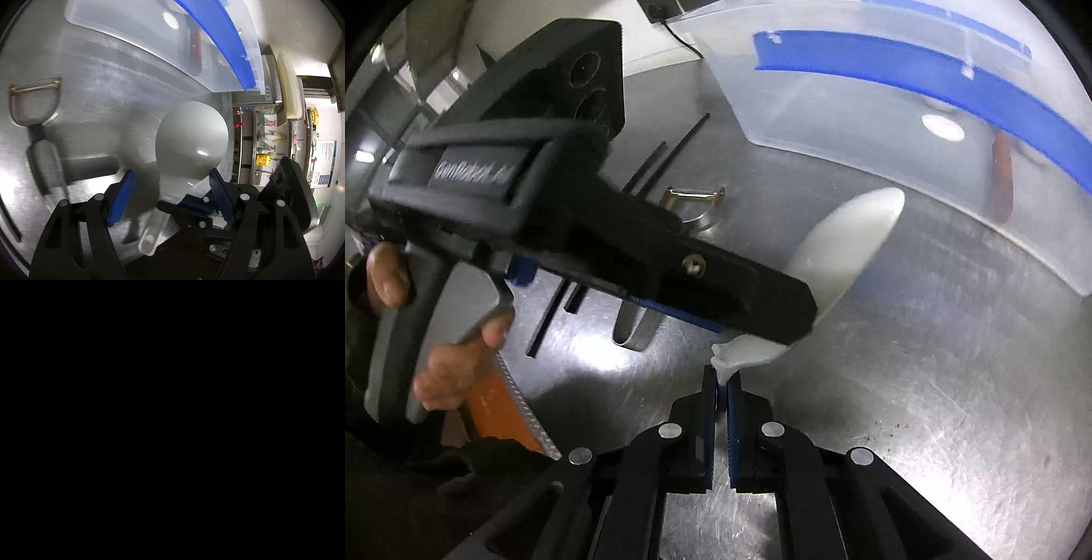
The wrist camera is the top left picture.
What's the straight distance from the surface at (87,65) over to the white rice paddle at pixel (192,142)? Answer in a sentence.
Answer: My estimate is 13.9 cm.
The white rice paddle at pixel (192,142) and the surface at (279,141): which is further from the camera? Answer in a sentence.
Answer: The surface at (279,141) is the more distant one.
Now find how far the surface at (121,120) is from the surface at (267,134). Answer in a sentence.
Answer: It's about 308.0 cm.
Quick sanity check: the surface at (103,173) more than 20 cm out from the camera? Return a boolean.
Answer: false
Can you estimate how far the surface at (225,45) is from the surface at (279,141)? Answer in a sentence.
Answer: It comes to 305.9 cm.
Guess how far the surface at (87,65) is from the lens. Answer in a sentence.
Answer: It's roughly 9.8 cm from the lens.
